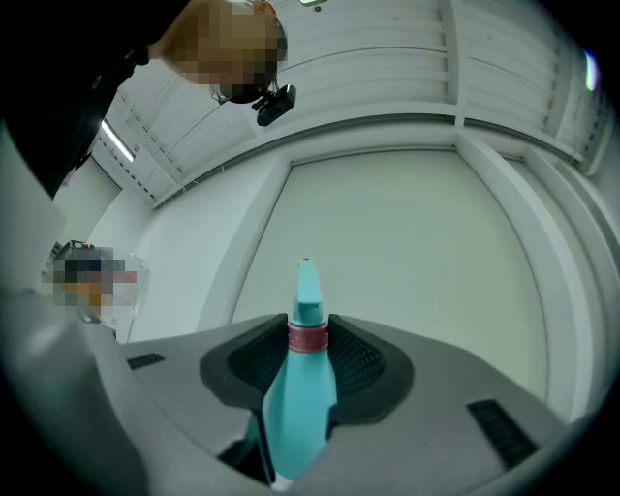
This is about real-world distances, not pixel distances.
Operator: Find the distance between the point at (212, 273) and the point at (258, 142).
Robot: 138.0cm
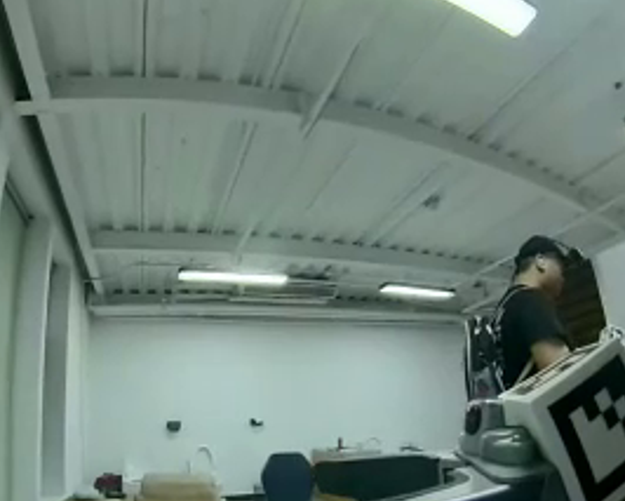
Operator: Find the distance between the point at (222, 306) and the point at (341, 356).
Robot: 169.0cm
